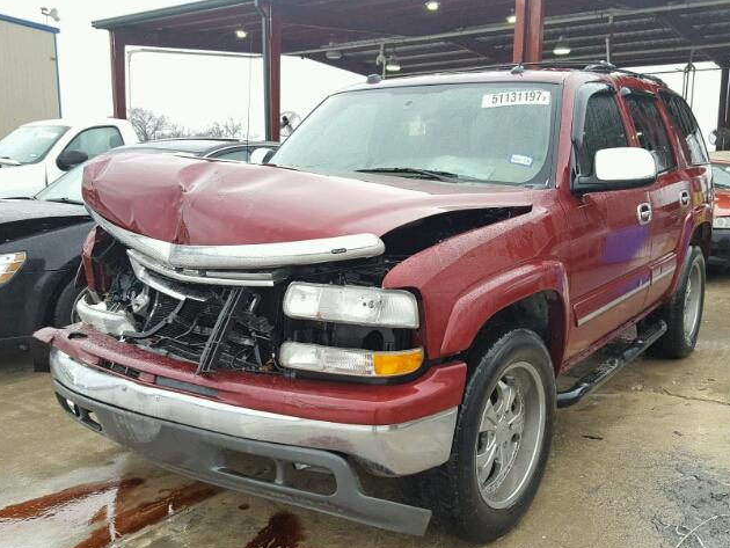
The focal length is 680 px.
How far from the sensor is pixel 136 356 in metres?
2.40

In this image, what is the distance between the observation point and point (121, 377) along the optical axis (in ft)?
7.76

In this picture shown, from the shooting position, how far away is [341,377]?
212 centimetres

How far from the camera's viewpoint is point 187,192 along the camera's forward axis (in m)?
2.35

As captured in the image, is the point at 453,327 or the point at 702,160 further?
the point at 702,160

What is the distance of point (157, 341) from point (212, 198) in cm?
57

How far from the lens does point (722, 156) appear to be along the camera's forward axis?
430 inches

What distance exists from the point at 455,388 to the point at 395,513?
0.43m

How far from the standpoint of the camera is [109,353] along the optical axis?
2458 millimetres

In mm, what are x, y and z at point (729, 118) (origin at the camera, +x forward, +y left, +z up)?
(19643, -10503, 4475)

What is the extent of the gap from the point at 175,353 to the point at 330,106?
7.43 ft

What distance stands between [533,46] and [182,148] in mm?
5725

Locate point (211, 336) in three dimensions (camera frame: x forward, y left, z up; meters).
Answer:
(2.21, 0.50, -0.20)

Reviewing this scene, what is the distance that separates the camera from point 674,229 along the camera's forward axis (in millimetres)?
4415

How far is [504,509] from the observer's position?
103 inches

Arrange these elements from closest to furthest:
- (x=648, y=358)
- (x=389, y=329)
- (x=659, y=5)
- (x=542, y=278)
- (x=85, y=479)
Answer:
(x=389, y=329)
(x=542, y=278)
(x=85, y=479)
(x=648, y=358)
(x=659, y=5)

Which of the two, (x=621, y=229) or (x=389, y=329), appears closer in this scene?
(x=389, y=329)

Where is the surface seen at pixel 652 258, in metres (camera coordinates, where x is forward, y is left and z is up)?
(4.09, -1.73, 0.09)

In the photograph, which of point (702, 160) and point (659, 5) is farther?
point (659, 5)

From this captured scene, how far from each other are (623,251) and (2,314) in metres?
3.61

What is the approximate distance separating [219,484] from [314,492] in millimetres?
365

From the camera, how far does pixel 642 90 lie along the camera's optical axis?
4350 mm

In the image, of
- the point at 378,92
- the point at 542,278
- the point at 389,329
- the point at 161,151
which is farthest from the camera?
the point at 161,151
